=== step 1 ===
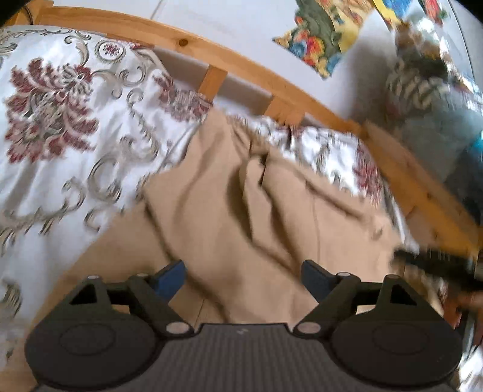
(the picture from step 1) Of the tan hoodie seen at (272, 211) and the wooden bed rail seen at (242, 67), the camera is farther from the wooden bed rail.
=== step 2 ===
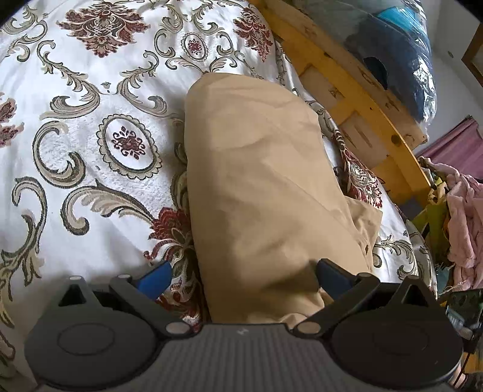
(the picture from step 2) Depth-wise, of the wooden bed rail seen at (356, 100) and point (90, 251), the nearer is point (90, 251).
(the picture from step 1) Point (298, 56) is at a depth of 53.7 centimeters.
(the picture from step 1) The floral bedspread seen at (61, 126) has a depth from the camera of 19.8 centimeters.
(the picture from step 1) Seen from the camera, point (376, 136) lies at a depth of 67.5 centimeters.
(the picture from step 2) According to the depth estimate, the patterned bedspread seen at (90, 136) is 16.3 centimeters from the camera.
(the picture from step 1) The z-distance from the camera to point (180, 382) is 3.8 centimeters.
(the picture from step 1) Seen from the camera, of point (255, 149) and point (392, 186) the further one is point (392, 186).
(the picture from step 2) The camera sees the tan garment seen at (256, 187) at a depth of 16.0 centimeters.
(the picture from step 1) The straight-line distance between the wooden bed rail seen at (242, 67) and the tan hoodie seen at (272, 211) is 40.0 centimeters.
